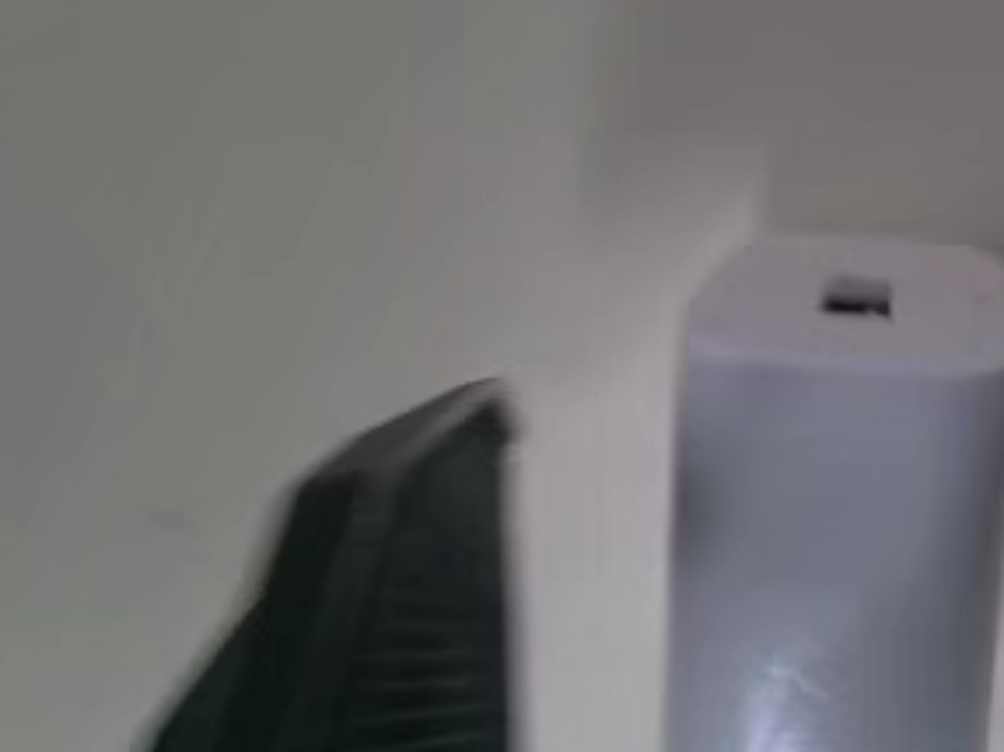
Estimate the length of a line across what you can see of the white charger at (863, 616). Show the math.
Physical span ≈ 2.3 cm
Opposite edges: (669, 599), (996, 628)
Apparent span = sqrt((996 - 669)^2 + (628 - 599)^2) = 328 px
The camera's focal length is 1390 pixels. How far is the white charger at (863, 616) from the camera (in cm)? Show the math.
Depth = focal length * physical span / apparent span = 1390 * 2.3 / 328 = 9.7 cm
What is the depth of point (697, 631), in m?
0.099
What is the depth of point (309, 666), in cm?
7.1
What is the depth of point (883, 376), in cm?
9.3
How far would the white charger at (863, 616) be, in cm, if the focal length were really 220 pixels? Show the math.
Depth = focal length * physical span / apparent span = 220 * 2.3 / 328 = 1.5 cm
